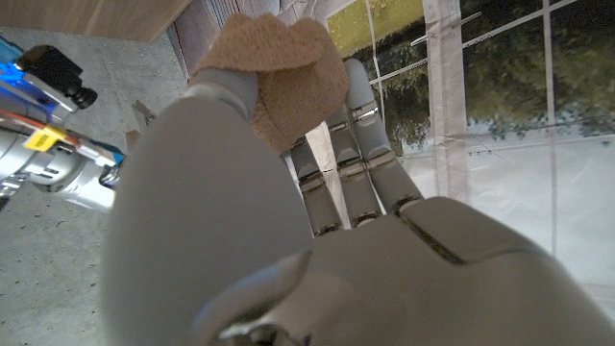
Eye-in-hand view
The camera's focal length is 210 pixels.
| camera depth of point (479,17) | 0.267 meters. |
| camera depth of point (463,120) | 0.288 meters. |
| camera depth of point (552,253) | 0.264 meters. |
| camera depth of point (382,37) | 0.352 meters. |
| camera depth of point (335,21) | 0.390 meters. |
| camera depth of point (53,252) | 0.547 meters. |
